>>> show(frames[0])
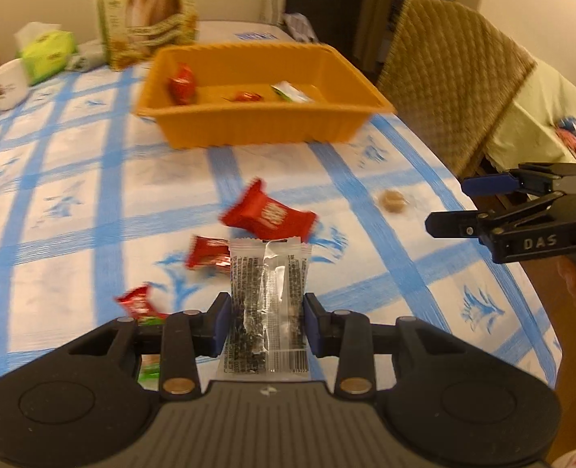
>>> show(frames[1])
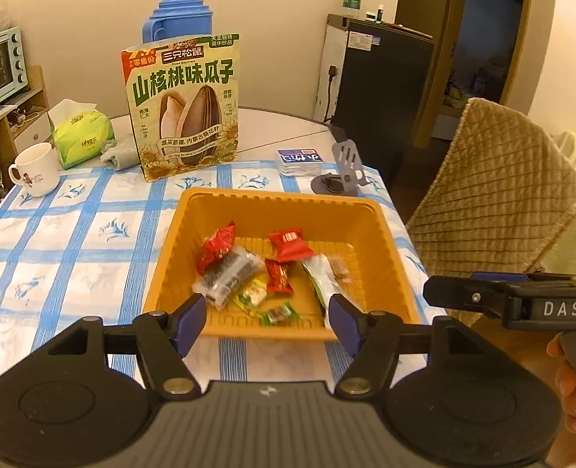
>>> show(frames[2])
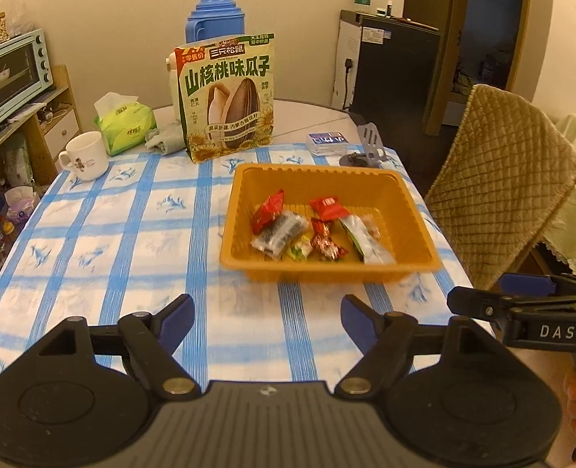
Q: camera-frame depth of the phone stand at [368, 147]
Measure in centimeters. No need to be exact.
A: ~56 cm.
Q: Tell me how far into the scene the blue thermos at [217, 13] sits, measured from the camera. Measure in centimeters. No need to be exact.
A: ~49 cm.
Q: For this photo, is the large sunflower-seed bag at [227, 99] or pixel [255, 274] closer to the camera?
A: Pixel [255, 274].
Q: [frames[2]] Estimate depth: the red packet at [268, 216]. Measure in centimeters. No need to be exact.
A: ~43 cm.
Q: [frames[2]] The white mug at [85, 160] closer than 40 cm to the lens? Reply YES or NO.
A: NO.
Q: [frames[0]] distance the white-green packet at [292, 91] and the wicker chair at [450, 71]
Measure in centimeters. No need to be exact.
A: ~57 cm.
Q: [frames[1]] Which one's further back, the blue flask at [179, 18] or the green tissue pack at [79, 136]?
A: The green tissue pack.
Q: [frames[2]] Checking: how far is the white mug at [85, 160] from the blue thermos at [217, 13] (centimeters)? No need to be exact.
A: ~40 cm.
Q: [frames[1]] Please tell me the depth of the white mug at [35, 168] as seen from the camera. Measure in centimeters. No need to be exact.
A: ~39 cm.
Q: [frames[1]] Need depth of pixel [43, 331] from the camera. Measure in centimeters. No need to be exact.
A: ~27 cm.
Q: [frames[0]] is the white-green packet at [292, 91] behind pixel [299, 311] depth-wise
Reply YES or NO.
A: YES.
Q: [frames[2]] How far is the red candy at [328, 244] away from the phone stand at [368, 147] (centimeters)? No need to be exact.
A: ~25 cm.
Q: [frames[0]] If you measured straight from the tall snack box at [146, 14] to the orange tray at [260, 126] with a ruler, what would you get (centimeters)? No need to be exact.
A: ~37 cm.
